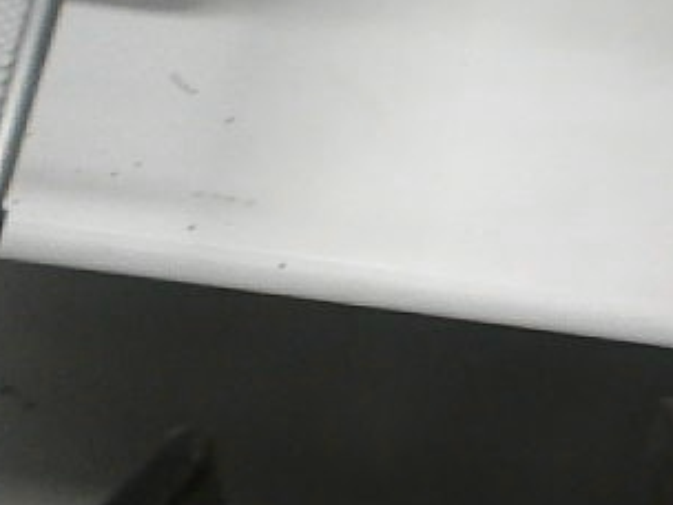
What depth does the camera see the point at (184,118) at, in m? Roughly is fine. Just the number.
0.36

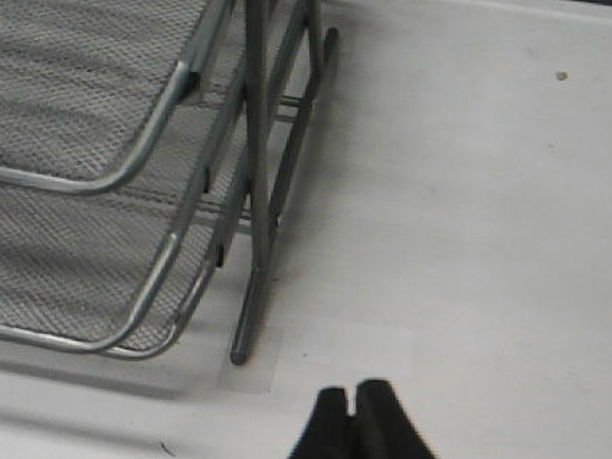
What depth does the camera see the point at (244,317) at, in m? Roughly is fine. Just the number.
0.40

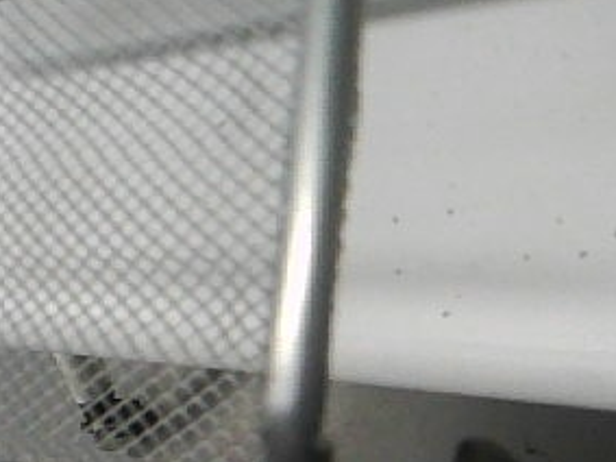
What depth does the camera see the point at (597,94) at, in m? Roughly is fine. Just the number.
0.23

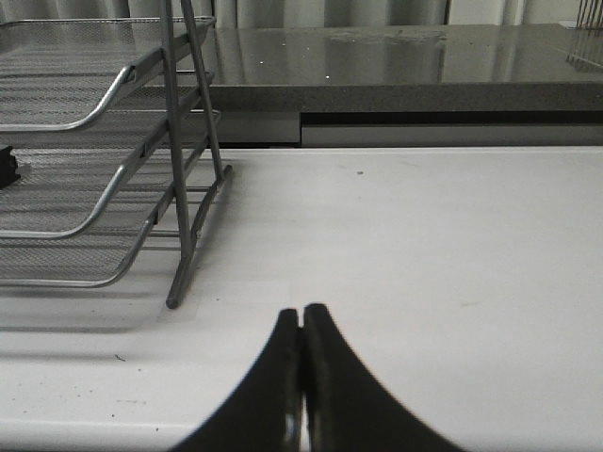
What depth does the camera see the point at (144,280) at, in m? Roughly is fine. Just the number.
0.42

